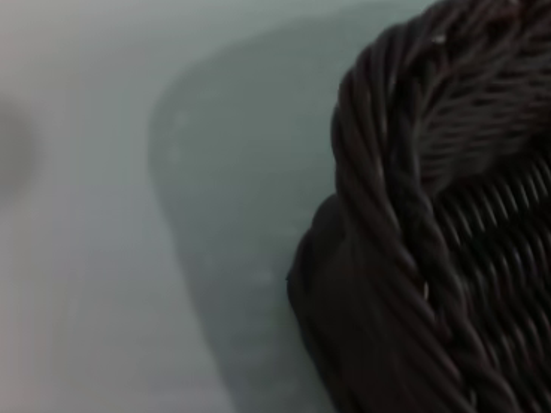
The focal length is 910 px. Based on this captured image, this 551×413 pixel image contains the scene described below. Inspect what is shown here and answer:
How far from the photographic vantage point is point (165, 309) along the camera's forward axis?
262 millimetres

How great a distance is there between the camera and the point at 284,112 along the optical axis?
11.96 inches

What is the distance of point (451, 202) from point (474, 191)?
0.010 meters

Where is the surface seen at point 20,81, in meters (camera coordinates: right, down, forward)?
(-0.073, -0.036, 0.266)

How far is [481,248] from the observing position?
0.295m

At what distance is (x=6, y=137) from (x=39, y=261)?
3.6 cm

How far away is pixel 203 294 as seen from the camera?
0.269 m

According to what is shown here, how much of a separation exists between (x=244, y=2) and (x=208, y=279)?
101 mm

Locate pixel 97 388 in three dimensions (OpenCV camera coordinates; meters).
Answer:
(-0.047, 0.048, 0.247)

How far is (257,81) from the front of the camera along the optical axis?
11.92 inches

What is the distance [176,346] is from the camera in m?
0.260

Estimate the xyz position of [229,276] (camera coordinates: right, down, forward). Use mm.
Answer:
(-14, 21, 274)

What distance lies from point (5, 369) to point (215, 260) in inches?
2.62

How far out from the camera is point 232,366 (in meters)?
0.265

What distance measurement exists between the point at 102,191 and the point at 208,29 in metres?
0.070

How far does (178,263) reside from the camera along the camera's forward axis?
0.269 metres

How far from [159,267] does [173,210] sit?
0.018m

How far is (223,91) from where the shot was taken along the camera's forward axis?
0.296 m
